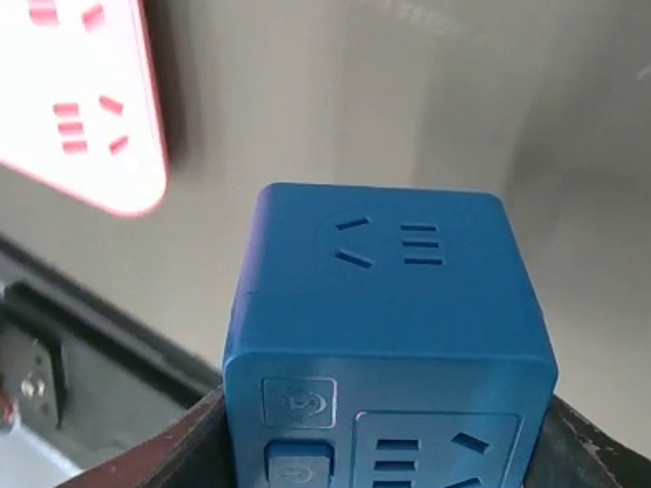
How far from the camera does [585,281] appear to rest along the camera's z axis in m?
0.193

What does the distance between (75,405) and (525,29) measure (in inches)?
13.80

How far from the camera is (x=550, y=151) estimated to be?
0.186 meters

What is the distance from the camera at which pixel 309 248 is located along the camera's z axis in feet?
0.433

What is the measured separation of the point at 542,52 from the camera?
0.178m

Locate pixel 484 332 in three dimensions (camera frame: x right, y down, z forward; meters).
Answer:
(0.028, 0.016, 0.111)

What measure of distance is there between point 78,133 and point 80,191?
0.023 m

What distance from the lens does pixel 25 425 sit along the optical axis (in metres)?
0.465

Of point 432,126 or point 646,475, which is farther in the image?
point 432,126

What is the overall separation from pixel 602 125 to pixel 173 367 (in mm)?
252

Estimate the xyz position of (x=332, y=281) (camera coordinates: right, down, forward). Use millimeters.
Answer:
(2, 7, 122)

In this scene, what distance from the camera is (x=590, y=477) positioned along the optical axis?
0.089 metres

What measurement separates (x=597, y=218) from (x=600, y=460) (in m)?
0.108

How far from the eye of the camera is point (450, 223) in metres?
0.143

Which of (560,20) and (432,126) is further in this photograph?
(432,126)

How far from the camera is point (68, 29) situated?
0.744ft

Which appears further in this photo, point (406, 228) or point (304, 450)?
point (406, 228)

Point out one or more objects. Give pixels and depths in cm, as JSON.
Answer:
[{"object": "cube", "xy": [387, 356], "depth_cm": 10.6}]
